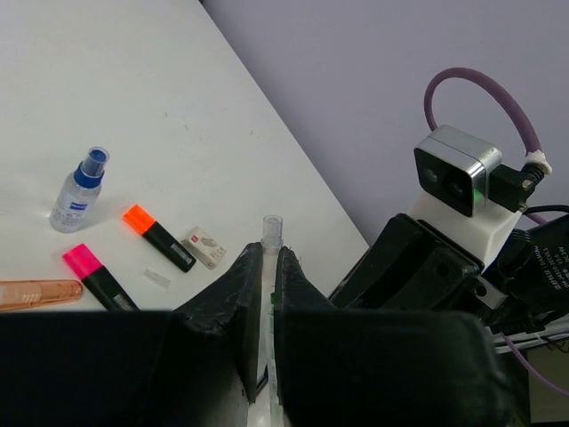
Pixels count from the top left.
From the camera, how far is the spot at pixel column 99, row 134?
A: 861 mm B: 460 mm
B
Does the spot at pixel column 78, row 301 fall at a range of less than 200 mm from the camera?
A: Yes B: No
B
Give the depth of the spot at pixel column 190, row 185 relative to the camera.
A: 522 mm B: 936 mm
A
Between the spot at pixel column 99, row 134 and the spot at pixel column 237, row 361, what's the distance?
A: 223 mm B: 478 mm C: 104 mm D: 1025 mm
B
Pick the nearer of the spot at pixel column 84, row 70 and the spot at pixel column 237, row 361.
A: the spot at pixel column 84, row 70 B: the spot at pixel column 237, row 361
B
